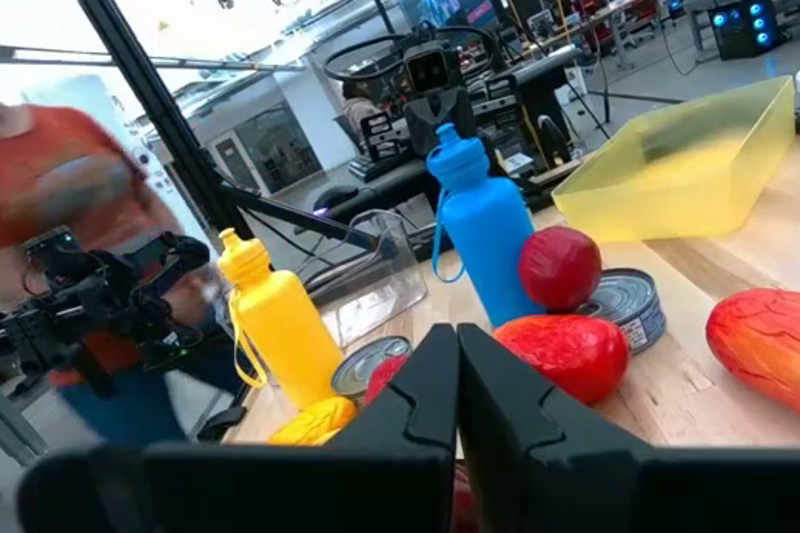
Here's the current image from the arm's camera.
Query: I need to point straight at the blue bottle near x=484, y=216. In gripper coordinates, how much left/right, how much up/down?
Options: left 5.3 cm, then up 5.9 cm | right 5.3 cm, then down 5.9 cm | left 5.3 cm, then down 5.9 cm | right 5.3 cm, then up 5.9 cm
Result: right 5.3 cm, then down 5.9 cm
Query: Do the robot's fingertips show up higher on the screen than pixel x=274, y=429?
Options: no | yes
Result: yes
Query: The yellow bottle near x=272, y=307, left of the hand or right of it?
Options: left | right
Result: left
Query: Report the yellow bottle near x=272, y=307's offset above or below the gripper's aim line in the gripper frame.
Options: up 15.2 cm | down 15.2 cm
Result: down 15.2 cm
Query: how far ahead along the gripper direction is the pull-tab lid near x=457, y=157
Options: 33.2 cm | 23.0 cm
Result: 33.2 cm
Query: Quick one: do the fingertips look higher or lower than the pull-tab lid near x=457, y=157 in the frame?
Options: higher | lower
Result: lower
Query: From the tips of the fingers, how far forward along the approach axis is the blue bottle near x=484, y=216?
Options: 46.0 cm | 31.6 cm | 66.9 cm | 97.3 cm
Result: 31.6 cm
